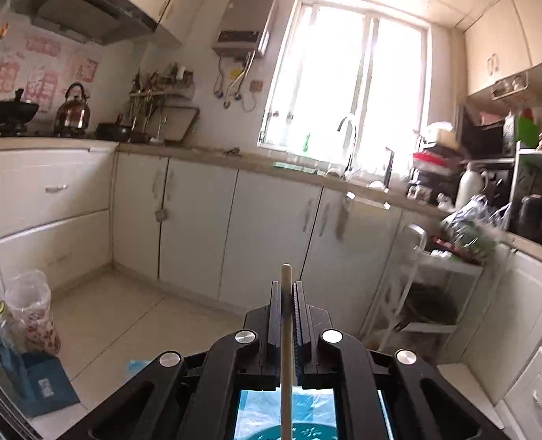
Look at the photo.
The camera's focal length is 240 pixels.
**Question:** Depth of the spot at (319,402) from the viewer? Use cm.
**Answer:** The depth is 31.5 centimeters.

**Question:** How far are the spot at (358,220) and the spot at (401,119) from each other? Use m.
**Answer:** Looks like 1.054 meters.

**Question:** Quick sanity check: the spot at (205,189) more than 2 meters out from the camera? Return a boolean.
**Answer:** false

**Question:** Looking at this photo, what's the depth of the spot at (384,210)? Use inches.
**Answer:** 33.6 inches, roughly.

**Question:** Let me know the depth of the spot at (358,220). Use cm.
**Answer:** Approximately 88.8 centimeters.

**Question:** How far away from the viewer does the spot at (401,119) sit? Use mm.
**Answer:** That's 1412 millimeters.

